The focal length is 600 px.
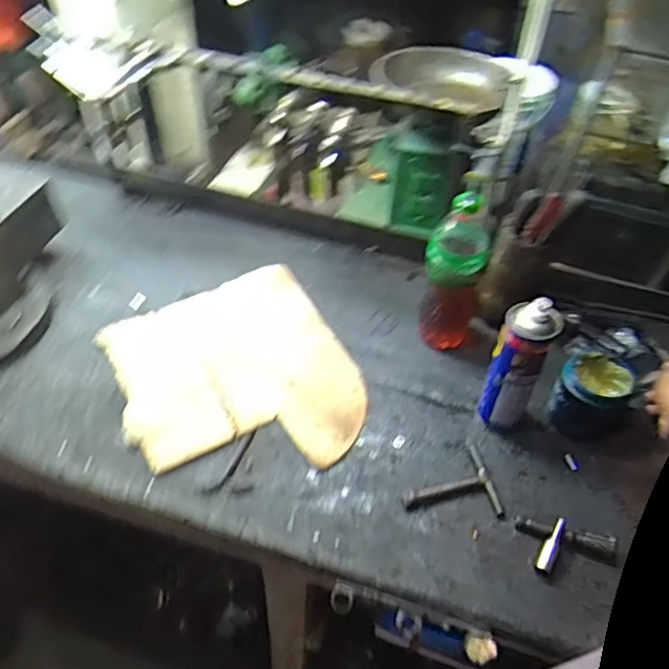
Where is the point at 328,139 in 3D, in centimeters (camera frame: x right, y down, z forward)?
(-0.8, -27.5, 84.9)

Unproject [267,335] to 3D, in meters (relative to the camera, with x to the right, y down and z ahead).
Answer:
(-0.106, 0.001, 0.954)

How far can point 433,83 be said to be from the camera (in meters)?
1.124

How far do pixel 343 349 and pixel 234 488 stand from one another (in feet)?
0.930

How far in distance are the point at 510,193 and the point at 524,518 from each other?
82.5cm

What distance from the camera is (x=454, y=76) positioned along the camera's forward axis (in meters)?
1.099

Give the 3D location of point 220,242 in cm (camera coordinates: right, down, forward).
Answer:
(-20.6, -16.6, 108.7)

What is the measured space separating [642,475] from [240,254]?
2.358ft

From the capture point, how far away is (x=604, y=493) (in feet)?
2.619

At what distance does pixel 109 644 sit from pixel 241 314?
3.163 ft

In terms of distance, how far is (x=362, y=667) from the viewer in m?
1.155

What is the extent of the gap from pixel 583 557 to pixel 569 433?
18.2 cm

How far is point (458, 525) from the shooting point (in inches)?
30.41

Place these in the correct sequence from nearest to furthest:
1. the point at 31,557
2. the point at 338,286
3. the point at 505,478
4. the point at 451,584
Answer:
the point at 451,584 → the point at 505,478 → the point at 338,286 → the point at 31,557

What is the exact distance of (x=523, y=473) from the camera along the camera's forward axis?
32.37 inches

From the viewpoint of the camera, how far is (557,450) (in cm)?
84.9

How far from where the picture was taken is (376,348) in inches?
37.96

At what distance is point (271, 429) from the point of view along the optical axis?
0.858 m

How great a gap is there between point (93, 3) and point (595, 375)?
43.16 inches

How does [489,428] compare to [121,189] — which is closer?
[489,428]

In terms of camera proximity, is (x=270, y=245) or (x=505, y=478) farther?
(x=270, y=245)

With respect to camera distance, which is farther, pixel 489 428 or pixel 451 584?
pixel 489 428

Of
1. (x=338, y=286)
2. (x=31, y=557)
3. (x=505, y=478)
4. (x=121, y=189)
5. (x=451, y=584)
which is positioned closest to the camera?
(x=451, y=584)
